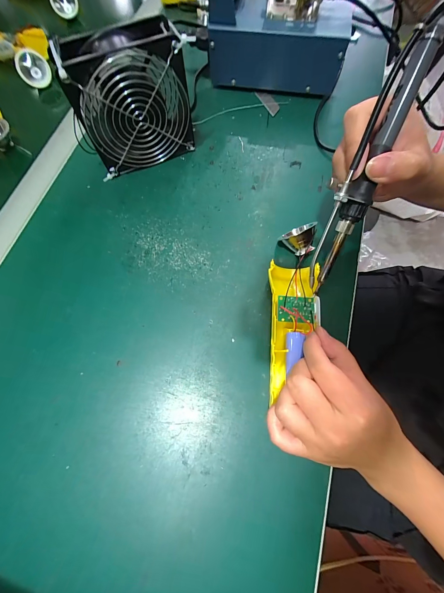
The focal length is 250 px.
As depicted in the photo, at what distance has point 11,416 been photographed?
23.8cm

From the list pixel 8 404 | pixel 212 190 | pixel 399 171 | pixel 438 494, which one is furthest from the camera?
pixel 212 190

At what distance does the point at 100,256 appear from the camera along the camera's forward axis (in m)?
0.292

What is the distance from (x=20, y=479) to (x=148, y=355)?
15.1cm

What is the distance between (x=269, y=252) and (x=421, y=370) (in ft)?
0.859

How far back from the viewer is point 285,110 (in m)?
0.356

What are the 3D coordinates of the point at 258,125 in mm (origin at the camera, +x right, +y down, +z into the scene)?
(52, -243, 352)

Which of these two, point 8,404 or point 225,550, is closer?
point 225,550

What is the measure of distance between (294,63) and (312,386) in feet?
1.361

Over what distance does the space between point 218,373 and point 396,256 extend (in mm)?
1129

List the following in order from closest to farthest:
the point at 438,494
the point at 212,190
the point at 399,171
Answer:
the point at 399,171 → the point at 438,494 → the point at 212,190

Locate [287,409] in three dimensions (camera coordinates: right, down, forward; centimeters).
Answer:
(4.9, 8.5, 18.4)

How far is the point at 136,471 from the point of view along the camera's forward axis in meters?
0.222

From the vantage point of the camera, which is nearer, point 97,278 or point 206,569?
point 206,569

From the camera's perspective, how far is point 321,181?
31.6 cm

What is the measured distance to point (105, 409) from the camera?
238 millimetres

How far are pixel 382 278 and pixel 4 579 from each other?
59.8 centimetres

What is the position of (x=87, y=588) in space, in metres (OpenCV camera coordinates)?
(-0.107, 0.232, 0.196)

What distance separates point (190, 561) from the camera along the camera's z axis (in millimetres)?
206

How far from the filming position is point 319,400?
0.585 feet

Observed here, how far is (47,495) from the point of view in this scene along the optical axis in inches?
8.51

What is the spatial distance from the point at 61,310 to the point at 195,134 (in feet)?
0.960

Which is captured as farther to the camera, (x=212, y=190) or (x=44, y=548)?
(x=212, y=190)
